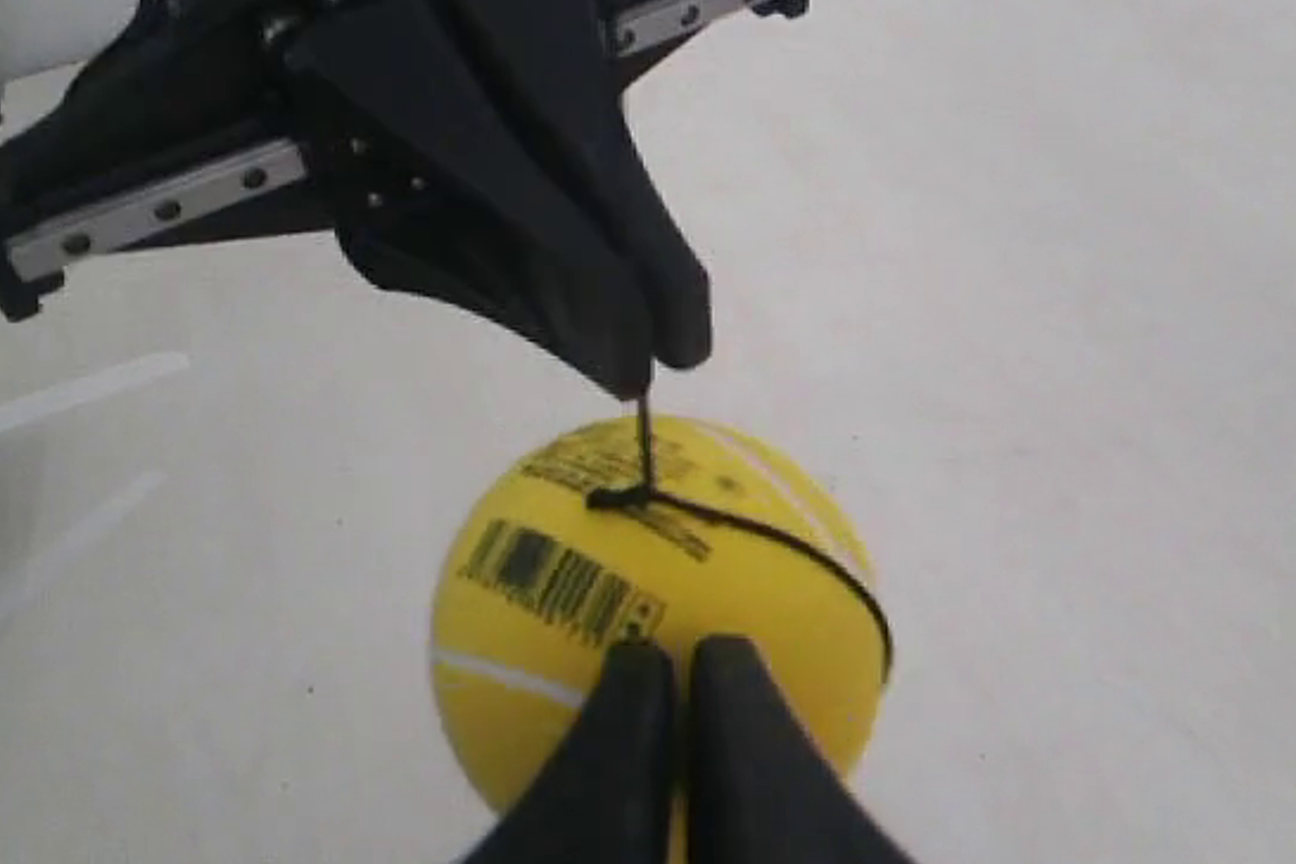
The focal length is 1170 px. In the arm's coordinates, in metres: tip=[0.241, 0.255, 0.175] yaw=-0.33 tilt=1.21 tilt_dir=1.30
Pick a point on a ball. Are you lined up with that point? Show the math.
Ball: at (696, 530)
Where the gripper would land if lowered vertically: (687, 719)
Offset right in the picture ~ 0.002 m
Offset up in the picture ~ 0.011 m
Picture right, in the arm's axes = (cos(yaw), sin(yaw)) = (cos(-0.33), sin(-0.33)) = (0.946, -0.324)
Picture up, in the arm's axes = (-sin(yaw), cos(yaw)) = (0.324, 0.946)
Move = offset right * picture right + offset up * picture up = 0.002 * (0.946, -0.324) + 0.011 * (0.324, 0.946) = (0.005, 0.010) m
Goal = tip + move = (0.241, 0.255) + (0.005, 0.010) = (0.246, 0.265) m
Length of the move = sqrt(0.005**2 + 0.010**2) = 0.011 m
Lined up (within 0.02 m)? 0.011 < 0.02, so yes
